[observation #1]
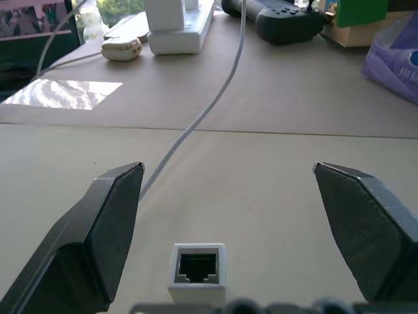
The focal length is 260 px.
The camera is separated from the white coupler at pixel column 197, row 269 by 112 mm.
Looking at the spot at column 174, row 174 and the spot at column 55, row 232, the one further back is the spot at column 174, row 174.
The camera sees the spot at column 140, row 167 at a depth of 100 mm.
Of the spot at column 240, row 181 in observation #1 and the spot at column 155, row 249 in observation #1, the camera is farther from the spot at column 240, row 181 in observation #1.
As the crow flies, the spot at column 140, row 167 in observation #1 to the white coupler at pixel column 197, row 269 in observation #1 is 52 mm.
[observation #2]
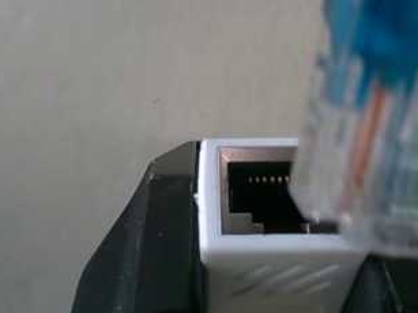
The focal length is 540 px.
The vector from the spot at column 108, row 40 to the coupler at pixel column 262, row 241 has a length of 61 mm.
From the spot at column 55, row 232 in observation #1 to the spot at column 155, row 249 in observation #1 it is 75 mm.
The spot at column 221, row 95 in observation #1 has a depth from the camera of 253 mm.
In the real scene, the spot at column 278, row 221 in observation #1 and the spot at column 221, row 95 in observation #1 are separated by 151 mm, point to point.
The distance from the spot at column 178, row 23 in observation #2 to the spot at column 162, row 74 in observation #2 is 13 mm.
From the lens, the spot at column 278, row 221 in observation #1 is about 139 mm away.
